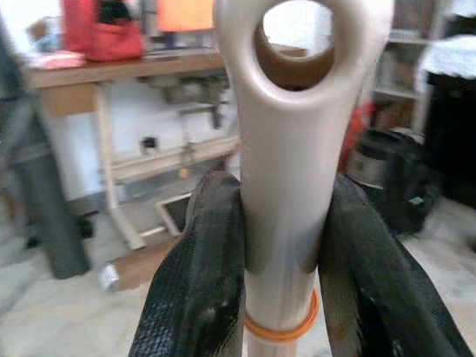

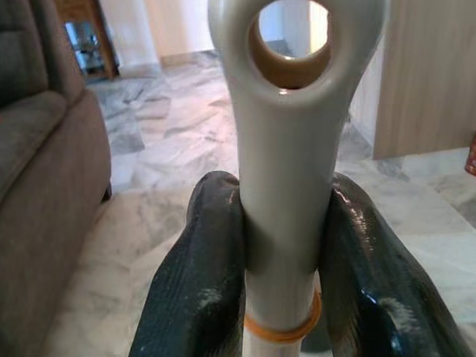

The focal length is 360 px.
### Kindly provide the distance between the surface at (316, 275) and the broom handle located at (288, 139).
about 46 millimeters

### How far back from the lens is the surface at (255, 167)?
about 72 millimeters

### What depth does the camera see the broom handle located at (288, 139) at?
about 65 millimeters

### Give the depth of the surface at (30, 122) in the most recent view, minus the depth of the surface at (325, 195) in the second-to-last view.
863 millimeters

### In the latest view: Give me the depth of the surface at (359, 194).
about 89 millimeters

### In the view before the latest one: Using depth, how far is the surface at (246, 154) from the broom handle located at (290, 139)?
about 11 millimeters

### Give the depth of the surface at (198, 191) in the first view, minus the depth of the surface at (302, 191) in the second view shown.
25 millimeters

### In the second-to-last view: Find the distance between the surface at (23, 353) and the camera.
about 1012 millimeters

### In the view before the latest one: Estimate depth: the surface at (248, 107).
about 63 millimeters

